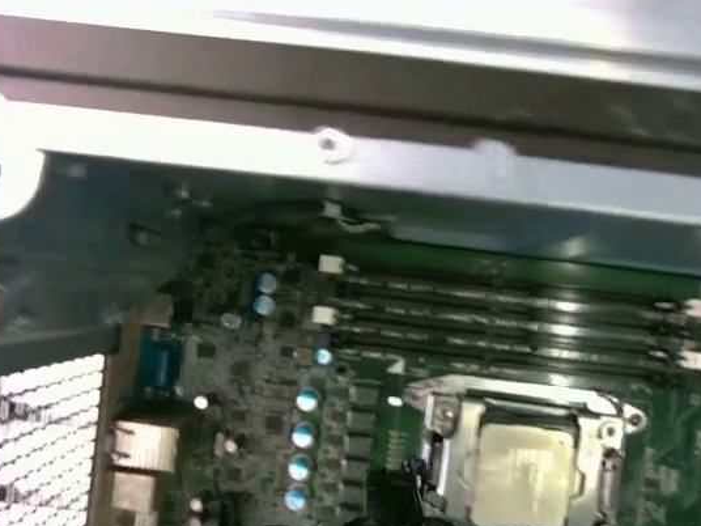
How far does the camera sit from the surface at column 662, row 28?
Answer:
24.1 cm
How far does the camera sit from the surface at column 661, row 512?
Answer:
21.3 cm
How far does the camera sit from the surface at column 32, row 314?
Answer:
11.4 cm
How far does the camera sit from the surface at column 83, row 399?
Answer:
24.0 cm
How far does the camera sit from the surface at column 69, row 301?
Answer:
12.7 cm
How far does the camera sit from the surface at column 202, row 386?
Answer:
22.2 cm
